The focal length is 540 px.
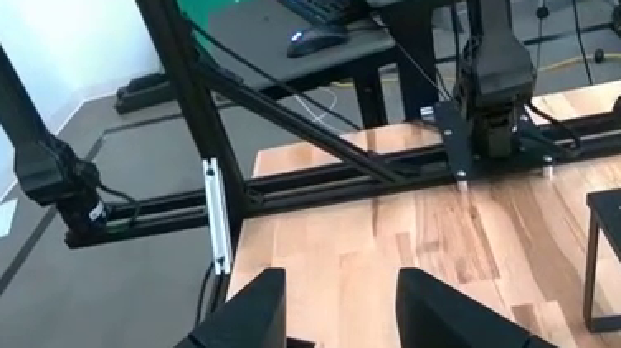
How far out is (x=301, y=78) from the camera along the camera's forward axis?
39.90 inches

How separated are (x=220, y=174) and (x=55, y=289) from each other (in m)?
1.726

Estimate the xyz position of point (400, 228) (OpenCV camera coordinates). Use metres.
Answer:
(0.112, 0.069, 0.672)

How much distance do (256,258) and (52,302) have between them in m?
1.697

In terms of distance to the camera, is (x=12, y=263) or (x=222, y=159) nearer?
(x=222, y=159)

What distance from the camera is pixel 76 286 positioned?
2.097m

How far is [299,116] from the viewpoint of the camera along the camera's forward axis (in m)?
0.689

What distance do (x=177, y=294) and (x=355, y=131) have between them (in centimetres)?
124.1

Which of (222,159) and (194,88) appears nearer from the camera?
(194,88)

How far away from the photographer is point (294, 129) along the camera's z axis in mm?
690

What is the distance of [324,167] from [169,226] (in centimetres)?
24.5

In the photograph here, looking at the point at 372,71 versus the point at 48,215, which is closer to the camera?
the point at 372,71

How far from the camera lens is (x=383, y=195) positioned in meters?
0.734

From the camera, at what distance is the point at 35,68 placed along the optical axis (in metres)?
3.308

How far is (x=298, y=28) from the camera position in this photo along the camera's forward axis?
1207 millimetres

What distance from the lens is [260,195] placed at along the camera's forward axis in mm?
774

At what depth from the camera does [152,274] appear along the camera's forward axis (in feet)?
6.686

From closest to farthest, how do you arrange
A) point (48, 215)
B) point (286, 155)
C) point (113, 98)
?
point (286, 155) → point (48, 215) → point (113, 98)

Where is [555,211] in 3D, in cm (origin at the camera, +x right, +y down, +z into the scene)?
(28.6, 4.5, 62.7)

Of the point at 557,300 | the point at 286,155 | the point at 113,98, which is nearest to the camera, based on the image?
the point at 557,300

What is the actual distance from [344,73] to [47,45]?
9.950 ft

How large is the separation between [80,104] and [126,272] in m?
2.023

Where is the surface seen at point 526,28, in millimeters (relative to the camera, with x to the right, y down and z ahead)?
(1244, -838, 3147)
